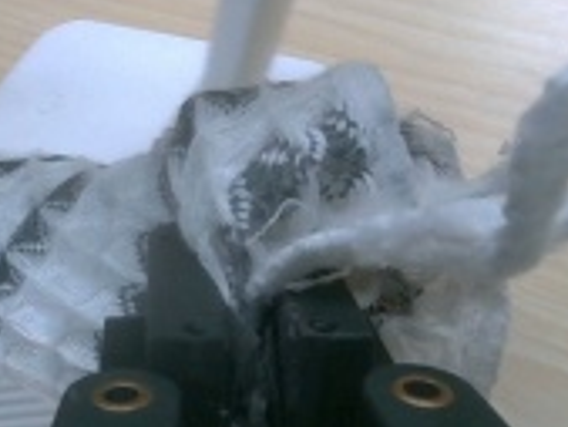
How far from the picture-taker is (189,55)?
25.3 centimetres

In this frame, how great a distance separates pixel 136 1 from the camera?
11.74 inches

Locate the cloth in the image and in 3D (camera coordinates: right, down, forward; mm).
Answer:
(253,186), at (-4, -4, 100)

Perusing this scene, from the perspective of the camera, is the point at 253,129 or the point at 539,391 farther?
the point at 539,391

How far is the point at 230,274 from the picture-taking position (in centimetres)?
9.4

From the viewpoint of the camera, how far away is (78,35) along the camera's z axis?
0.269m

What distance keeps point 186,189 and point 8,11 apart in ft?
0.769

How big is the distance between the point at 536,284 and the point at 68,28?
7.28 inches

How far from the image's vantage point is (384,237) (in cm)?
9.6

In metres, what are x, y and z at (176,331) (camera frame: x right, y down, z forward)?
(-0.012, 0.013, 0.079)

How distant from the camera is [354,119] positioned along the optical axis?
0.106 m

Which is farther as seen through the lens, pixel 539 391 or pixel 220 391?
pixel 539 391

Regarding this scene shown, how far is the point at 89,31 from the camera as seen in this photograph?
0.882ft

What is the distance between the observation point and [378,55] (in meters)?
0.271

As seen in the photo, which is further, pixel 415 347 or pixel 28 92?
pixel 28 92

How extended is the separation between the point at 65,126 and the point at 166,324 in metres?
0.176

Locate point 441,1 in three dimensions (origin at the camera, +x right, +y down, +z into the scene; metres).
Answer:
(0.057, -0.079, 0.286)
